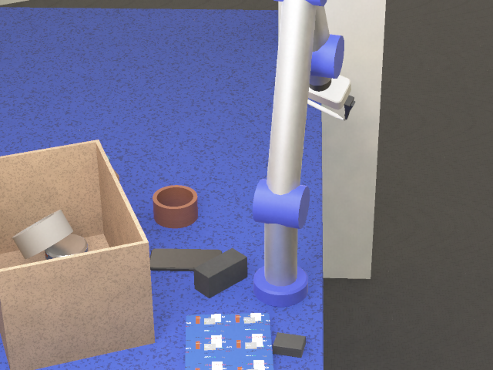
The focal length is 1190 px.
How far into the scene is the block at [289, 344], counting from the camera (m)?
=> 2.12 m.
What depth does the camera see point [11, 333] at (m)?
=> 2.04 m.
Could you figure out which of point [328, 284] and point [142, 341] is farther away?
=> Point [328, 284].
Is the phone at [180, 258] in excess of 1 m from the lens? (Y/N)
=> Y.
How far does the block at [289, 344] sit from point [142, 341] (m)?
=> 0.26 m.
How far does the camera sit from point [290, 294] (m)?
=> 2.23 m.
